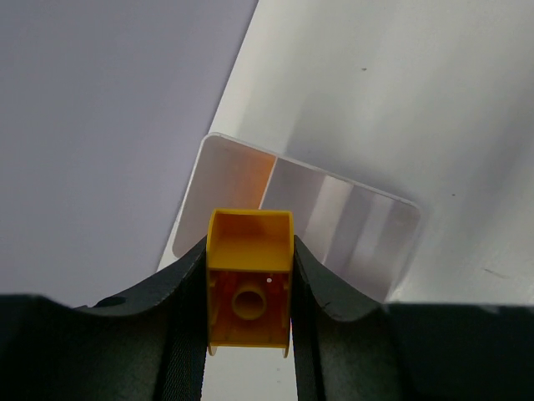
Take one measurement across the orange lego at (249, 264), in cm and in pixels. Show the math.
True span ≈ 5.2 cm
Edge pixels: (247, 346), (251, 210)
Span in the image = √((251 - 247)² + (346 - 210)²) = 136 px
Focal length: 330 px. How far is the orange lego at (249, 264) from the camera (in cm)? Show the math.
Depth = focal length · true span / span in the image = 330 · 5.2 / 136 = 12.6 cm
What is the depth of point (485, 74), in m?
0.26
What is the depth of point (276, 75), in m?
0.35
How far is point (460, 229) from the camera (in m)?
0.27
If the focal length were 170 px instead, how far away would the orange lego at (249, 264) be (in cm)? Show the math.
Depth = focal length · true span / span in the image = 170 · 5.2 / 136 = 6.5 cm
